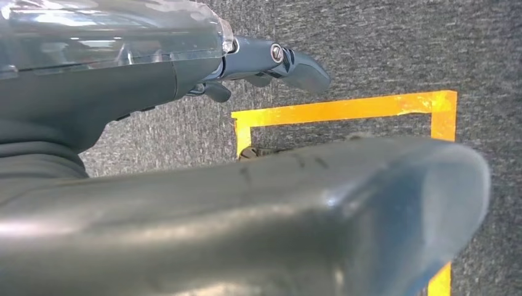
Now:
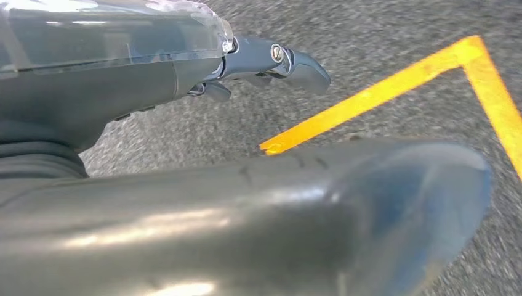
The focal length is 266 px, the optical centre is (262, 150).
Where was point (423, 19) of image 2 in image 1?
out of view
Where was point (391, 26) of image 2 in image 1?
out of view
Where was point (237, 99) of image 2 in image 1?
hidden
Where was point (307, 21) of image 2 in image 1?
out of view
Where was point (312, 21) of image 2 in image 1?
out of view
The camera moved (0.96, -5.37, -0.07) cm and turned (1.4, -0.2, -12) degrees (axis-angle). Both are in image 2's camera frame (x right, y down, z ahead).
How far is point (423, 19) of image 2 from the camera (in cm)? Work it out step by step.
Same point in image 1: out of view, so can't triangulate
Estimated depth ≈ 46.9 cm
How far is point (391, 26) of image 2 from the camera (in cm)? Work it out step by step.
Same point in image 1: out of view, so can't triangulate
Estimated depth ≈ 48.8 cm
